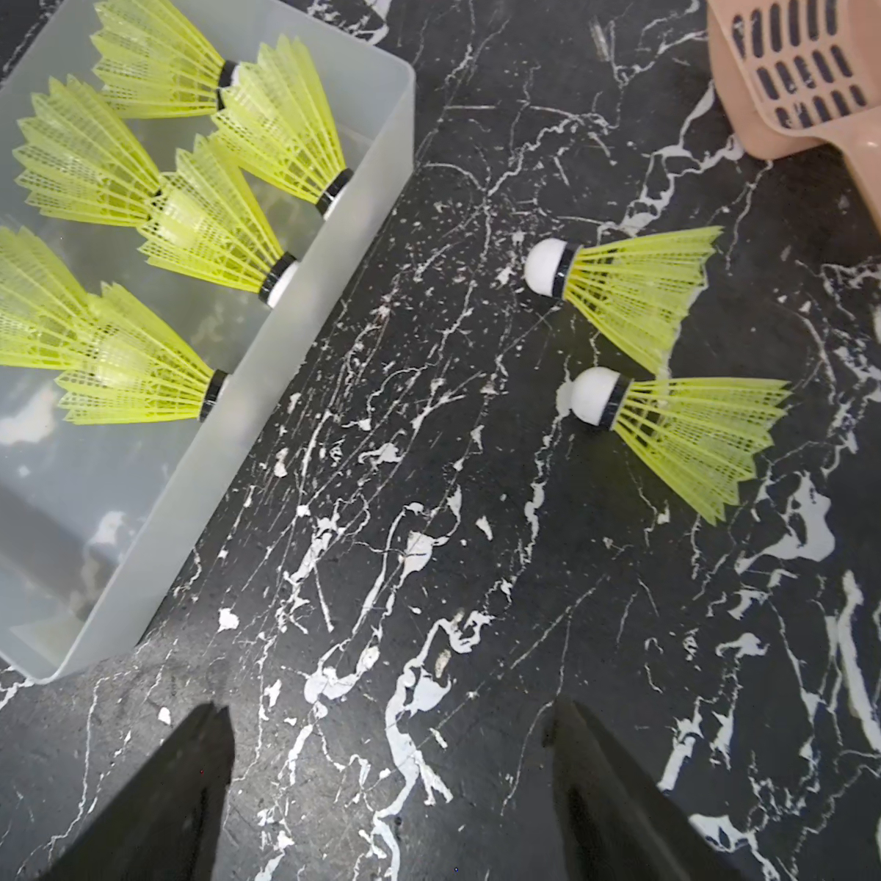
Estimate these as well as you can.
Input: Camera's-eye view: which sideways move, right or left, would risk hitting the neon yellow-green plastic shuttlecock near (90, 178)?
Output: Left
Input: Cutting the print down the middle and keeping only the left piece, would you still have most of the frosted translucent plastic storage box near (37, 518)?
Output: Yes
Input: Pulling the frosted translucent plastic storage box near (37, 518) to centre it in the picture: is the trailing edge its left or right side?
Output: Left
